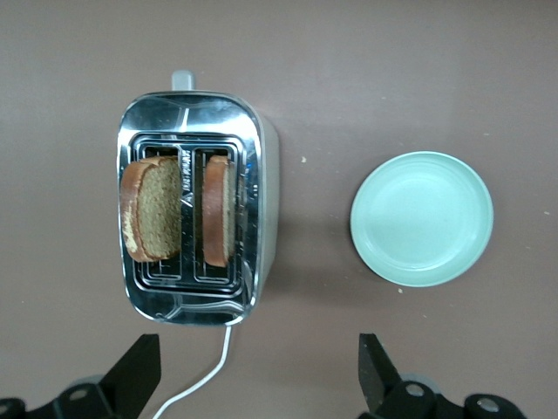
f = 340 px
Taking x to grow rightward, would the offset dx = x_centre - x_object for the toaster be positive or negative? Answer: Positive
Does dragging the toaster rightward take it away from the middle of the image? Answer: No
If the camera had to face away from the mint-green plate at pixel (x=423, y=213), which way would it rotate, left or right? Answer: Left
